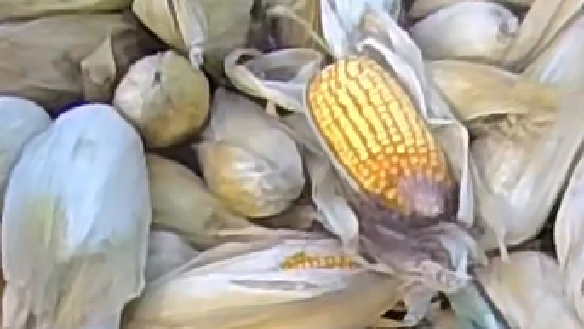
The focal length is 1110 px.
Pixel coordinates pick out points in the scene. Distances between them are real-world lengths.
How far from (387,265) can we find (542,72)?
18.1 centimetres

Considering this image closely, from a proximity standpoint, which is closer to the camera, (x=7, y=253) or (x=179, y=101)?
(x=7, y=253)

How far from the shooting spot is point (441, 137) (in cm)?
66.0

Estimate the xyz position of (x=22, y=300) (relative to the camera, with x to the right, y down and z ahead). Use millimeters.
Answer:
(-131, 66, 552)

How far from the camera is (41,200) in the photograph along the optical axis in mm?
593

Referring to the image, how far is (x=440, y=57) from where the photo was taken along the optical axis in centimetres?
72.7

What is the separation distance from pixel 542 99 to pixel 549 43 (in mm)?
68

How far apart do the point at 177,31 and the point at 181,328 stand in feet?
0.734

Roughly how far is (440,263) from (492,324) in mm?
45

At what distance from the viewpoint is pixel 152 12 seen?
73.8 cm

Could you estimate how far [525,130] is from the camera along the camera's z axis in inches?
25.41

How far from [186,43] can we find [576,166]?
10.28 inches

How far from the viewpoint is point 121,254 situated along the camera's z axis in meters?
0.582

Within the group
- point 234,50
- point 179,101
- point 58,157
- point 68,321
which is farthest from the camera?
point 234,50

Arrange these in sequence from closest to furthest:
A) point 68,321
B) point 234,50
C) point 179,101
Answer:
point 68,321 < point 179,101 < point 234,50

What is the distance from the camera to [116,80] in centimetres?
71.3

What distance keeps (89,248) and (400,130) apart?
0.191 m

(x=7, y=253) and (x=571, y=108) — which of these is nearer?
(x=7, y=253)

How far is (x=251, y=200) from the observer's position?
64.1 cm

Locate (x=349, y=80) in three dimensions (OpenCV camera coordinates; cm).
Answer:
(3.5, -5.0, 66.8)

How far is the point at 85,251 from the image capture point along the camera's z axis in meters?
0.574

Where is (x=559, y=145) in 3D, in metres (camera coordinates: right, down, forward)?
(0.162, -0.011, 0.659)

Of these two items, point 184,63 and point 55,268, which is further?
point 184,63
